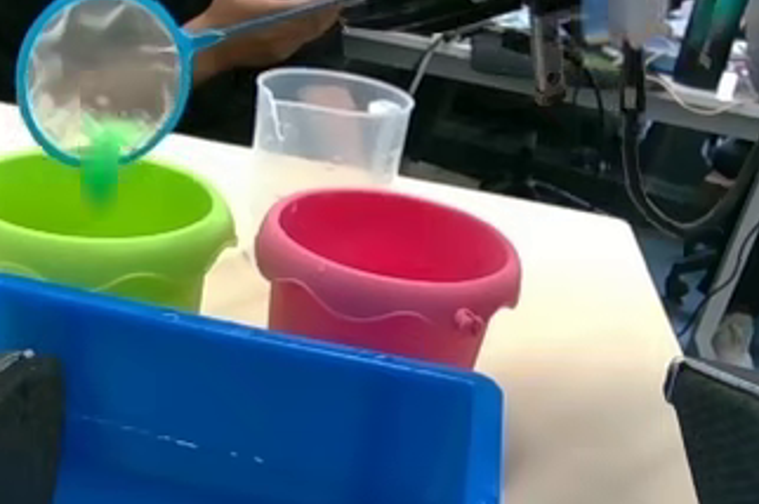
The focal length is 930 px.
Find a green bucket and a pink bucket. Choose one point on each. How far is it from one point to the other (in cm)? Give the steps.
Green bucket: pixel (152, 215), depth ≈ 43.7 cm
Pink bucket: pixel (394, 297), depth ≈ 33.7 cm
Gap in the image plane ≈ 11.6 cm
Depth gap = 43.7 - 33.7 = 10.0 cm
Total distance = sqrt(gap in the image plane^2 + depth gap^2) = sqrt(11.6^2 + 10.0^2) = 15.3 cm
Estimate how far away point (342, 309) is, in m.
0.343
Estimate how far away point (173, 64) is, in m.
0.410
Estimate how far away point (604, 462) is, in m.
0.432
